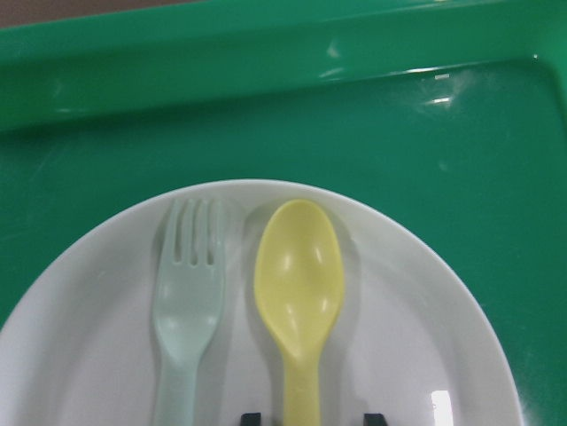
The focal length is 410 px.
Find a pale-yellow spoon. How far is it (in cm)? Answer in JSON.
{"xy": [300, 284], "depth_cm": 15.1}
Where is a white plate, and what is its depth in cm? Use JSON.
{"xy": [416, 337], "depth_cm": 15.6}
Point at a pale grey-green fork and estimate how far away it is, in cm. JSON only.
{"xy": [188, 294], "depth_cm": 15.1}
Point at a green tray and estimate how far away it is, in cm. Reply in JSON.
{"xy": [354, 133], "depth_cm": 17.1}
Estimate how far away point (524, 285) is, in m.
0.166
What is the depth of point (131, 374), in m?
0.153
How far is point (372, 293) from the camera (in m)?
0.157
